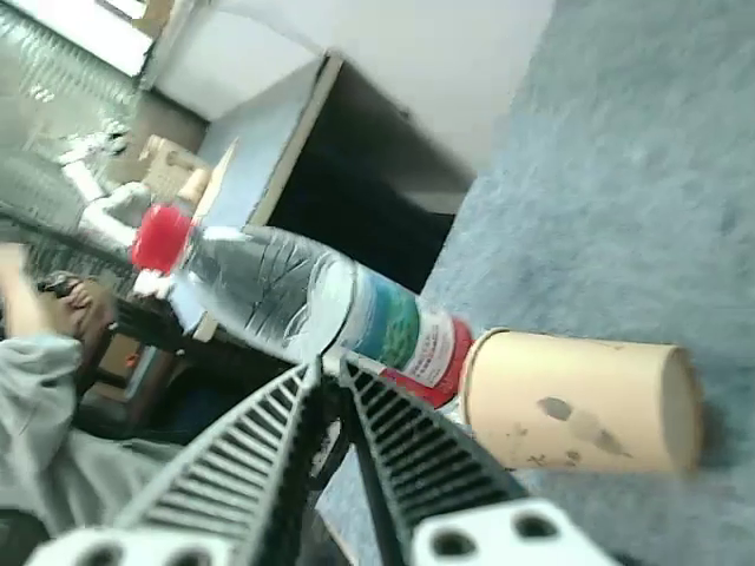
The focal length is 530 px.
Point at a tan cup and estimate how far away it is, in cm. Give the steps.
Pixel: (549, 401)
Opposite edges: (579, 470), (584, 340)
Apparent size = √((584 - 579)² + (470 - 340)²) = 130 px
Real size ≈ 5.1 cm
Distance from the camera = focal length · real size / apparent size = 530 · 5.1 / 130 = 20.8 cm
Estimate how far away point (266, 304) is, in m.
0.265
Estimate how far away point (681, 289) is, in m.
0.258
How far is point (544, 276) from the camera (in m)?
0.326
